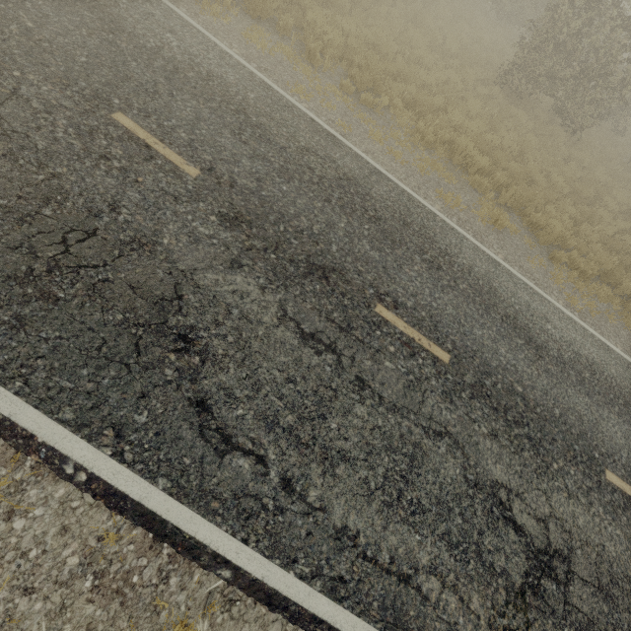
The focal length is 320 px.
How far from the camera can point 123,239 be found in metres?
4.00

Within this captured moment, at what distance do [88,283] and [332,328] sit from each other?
10.1ft

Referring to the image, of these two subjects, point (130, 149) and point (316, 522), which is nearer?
point (316, 522)

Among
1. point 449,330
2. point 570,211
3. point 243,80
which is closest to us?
point 449,330

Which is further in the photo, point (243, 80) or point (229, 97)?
point (243, 80)

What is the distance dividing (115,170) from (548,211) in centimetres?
1147

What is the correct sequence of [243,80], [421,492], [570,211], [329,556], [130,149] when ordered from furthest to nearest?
[570,211]
[243,80]
[130,149]
[421,492]
[329,556]

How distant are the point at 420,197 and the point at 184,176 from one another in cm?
514

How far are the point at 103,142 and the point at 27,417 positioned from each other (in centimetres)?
375

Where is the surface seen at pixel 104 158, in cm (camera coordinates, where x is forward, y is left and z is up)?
(439, 294, 219)

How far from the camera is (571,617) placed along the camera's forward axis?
13.5 feet

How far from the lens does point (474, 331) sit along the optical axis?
19.0ft

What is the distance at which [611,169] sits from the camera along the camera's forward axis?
14008 millimetres

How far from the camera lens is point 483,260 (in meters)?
7.11

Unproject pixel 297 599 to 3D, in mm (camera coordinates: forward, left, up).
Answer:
(3168, 183, -2856)

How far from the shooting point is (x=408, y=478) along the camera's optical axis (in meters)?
4.09

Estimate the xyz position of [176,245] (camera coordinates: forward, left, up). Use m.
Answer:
(4.24, 1.86, 0.95)

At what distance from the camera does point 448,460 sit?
440 centimetres

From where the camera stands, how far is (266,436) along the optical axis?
3.67 metres

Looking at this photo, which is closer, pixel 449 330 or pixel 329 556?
pixel 329 556

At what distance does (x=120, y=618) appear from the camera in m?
2.76

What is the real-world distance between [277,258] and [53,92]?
13.0ft

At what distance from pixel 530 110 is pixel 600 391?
13.2m
